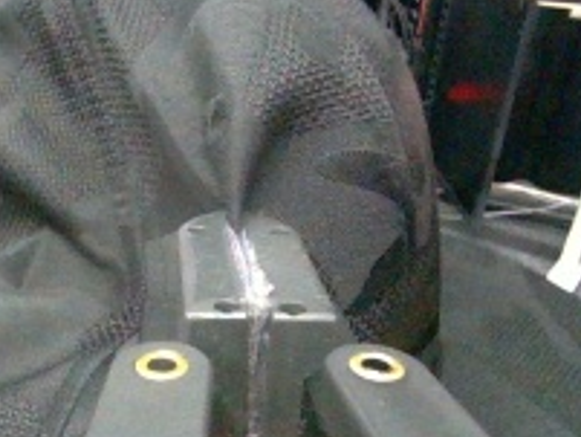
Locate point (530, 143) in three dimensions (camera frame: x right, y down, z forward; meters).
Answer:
(0.714, -0.227, 2.101)

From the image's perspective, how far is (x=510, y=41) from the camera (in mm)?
1692

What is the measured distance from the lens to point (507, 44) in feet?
5.58

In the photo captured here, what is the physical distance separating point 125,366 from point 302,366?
0.080 feet

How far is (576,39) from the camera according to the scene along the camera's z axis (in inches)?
76.12

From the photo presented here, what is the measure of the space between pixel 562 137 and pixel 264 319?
213.1 cm

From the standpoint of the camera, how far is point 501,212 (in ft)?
6.73

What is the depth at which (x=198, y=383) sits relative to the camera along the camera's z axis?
6.9 cm

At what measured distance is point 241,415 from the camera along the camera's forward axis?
83 mm

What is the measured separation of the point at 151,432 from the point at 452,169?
1987 millimetres

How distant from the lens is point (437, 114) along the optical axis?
2045 mm

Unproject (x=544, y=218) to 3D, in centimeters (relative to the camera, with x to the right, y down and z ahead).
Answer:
(74.8, 0.3, 207.2)

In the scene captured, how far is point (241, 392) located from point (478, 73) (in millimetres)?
1858

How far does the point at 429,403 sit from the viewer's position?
0.07 m

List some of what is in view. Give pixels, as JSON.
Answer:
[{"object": "cap", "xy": [137, 154]}]
